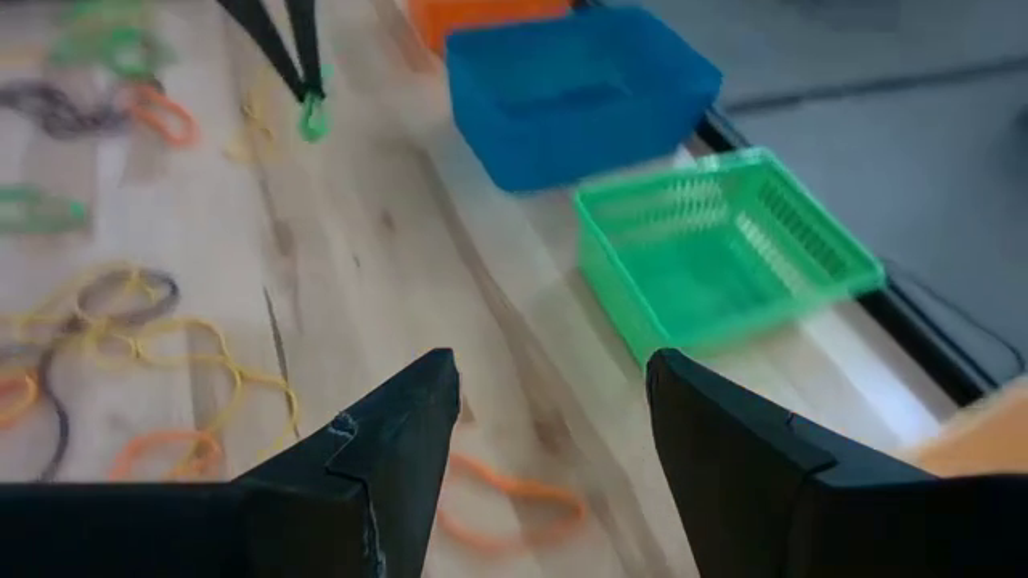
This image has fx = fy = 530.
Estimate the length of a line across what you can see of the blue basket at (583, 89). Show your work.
Real size: about 20.1 cm
Opposite edges: (455, 117), (718, 73)
Size in pixels = sqrt((718 - 455)^2 + (117 - 73)^2) = 267 px
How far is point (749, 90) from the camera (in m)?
2.147
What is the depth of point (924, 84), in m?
2.348
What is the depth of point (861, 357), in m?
0.323
